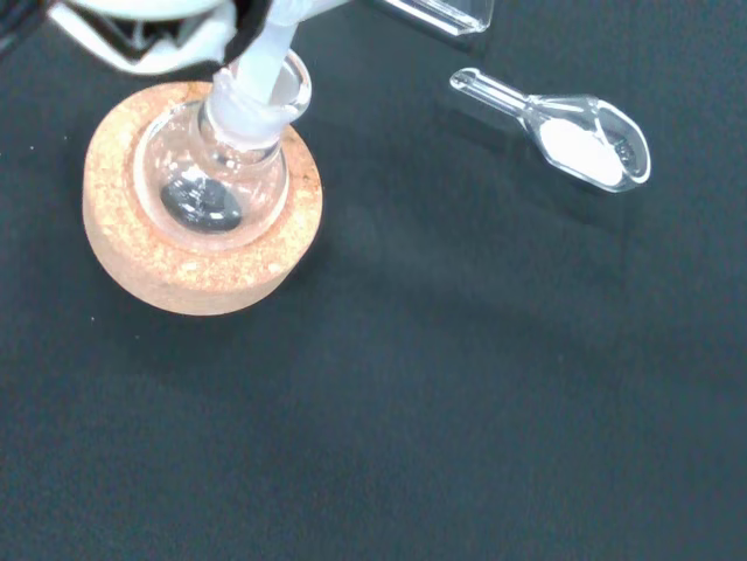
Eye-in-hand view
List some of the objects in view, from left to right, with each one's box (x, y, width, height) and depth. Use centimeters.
- cork ring stand: [83, 83, 239, 233]; 22.6 cm
- clear glass container: [134, 51, 178, 200]; 22.2 cm
- glass weighing funnel: [451, 68, 200, 125]; 34.5 cm

